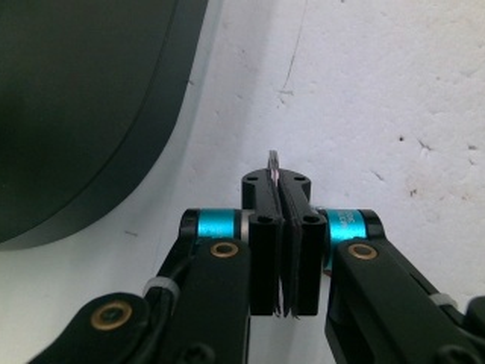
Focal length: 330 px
If I'm looking through this camera, how far away is the spot at (294,26)?
13.3 centimetres.
camera to the spot at (141,151) distance pls
11.4 centimetres.
Need the farther of the spot at (400,279) and the spot at (64,181) from the camera.
The spot at (64,181).
Depth estimate for the black oval tray seen at (34,114), please.
13.5 centimetres.
Let me know the depth of the spot at (76,201).
10.1 centimetres.
What's the 3D distance the black oval tray seen at (34,114) to the spot at (294,26)?
11.4 centimetres.
Range to the spot at (128,181)?
11.8 centimetres.
Could you estimate how far the spot at (287,47) is from the camera?
13.2 centimetres.
